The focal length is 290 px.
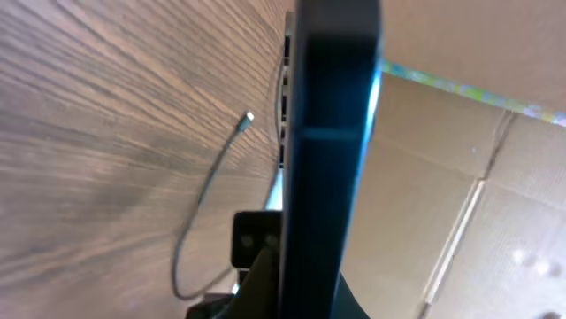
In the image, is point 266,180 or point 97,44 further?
point 266,180

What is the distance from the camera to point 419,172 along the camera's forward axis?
0.87 m

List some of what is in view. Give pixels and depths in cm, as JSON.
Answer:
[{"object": "phone", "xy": [329, 133], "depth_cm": 4.2}]

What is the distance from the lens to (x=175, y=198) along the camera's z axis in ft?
1.09

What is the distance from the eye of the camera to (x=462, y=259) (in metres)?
0.80

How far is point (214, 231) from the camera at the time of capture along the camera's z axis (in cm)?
45.7

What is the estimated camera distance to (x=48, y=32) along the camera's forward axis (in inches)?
6.44

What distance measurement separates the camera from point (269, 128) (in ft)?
1.59

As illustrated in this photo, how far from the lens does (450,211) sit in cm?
82.9

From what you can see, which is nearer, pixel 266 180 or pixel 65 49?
pixel 65 49

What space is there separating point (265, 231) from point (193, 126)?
0.16 m

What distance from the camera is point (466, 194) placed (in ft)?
2.70

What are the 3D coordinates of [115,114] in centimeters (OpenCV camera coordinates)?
(-13.1, -3.5, 22.2)

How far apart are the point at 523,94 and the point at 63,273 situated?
3.263 ft

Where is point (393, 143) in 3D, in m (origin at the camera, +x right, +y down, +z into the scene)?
(0.347, -0.051, 0.907)

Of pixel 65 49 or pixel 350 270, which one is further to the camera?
pixel 350 270

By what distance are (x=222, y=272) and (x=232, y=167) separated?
9.83 inches

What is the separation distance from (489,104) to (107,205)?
3.230 feet
